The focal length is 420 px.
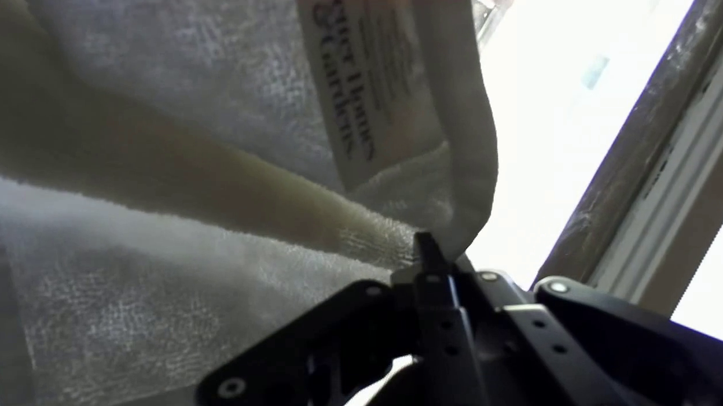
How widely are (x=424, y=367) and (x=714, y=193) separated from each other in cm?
22.9

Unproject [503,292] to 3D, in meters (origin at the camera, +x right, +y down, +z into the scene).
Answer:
(0.040, 0.025, 0.119)

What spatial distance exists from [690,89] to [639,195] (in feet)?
0.226

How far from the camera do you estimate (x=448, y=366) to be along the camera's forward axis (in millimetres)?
82

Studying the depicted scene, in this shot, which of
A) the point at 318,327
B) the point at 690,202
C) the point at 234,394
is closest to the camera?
the point at 234,394

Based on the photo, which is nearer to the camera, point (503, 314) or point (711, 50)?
point (503, 314)

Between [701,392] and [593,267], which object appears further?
[593,267]

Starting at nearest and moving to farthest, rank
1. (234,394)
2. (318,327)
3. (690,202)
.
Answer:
1. (234,394)
2. (318,327)
3. (690,202)

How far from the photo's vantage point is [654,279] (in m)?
0.229

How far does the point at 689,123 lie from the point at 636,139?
0.087 feet

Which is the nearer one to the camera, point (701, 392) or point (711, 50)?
point (701, 392)

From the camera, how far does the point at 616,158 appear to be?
0.261 metres

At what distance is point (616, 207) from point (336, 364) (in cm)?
22.0

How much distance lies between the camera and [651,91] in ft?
0.860

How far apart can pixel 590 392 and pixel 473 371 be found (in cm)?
2.0

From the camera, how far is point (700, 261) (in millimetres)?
230

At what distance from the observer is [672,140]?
0.821ft

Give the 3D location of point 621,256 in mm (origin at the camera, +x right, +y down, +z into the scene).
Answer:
(150, 31, 244)

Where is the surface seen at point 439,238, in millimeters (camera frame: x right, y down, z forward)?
(28, 13, 154)

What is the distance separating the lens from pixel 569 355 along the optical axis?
0.087m

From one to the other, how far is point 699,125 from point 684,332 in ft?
0.636

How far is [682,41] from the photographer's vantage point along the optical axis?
0.267 m

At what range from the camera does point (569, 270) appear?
255 millimetres
